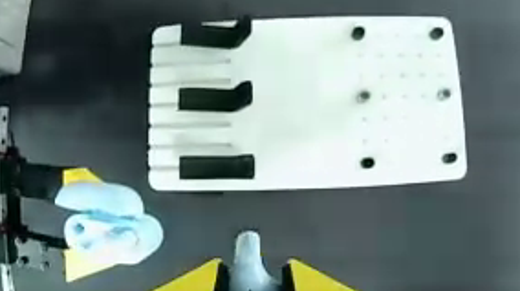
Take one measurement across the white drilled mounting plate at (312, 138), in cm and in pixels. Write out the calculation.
Physical span ≈ 15.7 cm
Opposite edges: (302, 18), (308, 186)
Apparent span = √((308 − 302)² + (186 − 18)²) = 168 px
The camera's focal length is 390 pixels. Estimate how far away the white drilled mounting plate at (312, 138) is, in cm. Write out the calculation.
Depth = focal length × physical span / apparent span = 390 × 15.7 / 168 = 36.4 cm
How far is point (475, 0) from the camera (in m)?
0.36
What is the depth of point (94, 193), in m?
0.17
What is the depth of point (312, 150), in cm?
34.3
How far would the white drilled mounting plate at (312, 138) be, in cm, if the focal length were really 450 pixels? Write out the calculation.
Depth = focal length × physical span / apparent span = 450 × 15.7 / 168 = 42.1 cm
